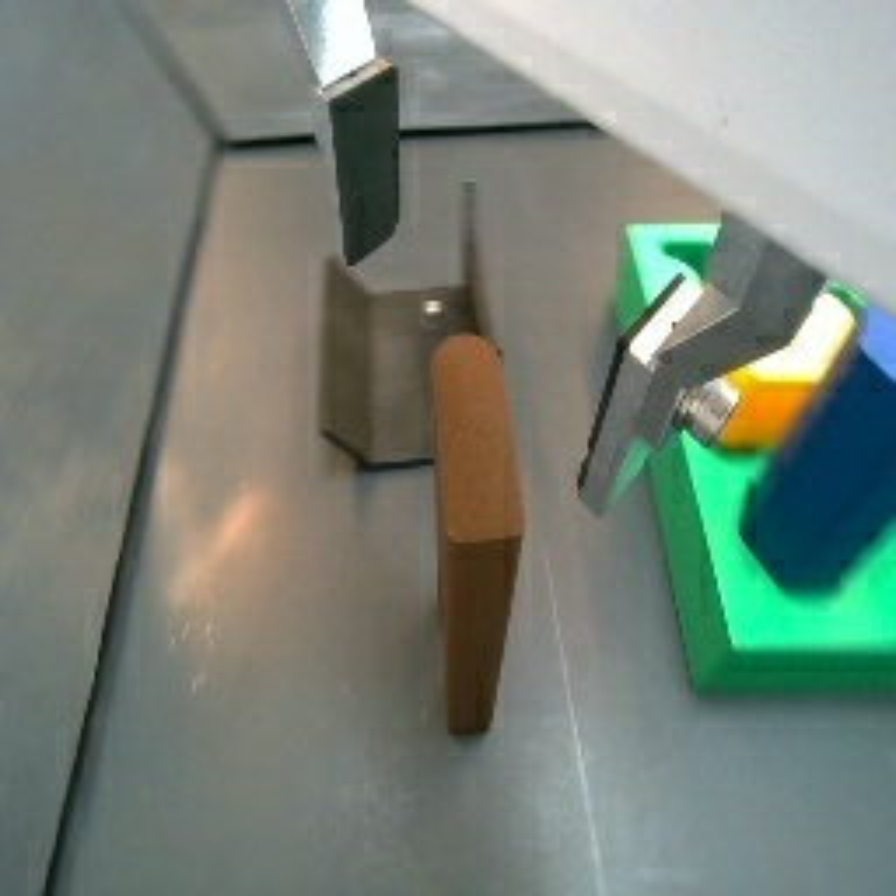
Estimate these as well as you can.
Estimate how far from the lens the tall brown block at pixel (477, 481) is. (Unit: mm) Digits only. 168
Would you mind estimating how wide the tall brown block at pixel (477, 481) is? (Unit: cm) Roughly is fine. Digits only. 2
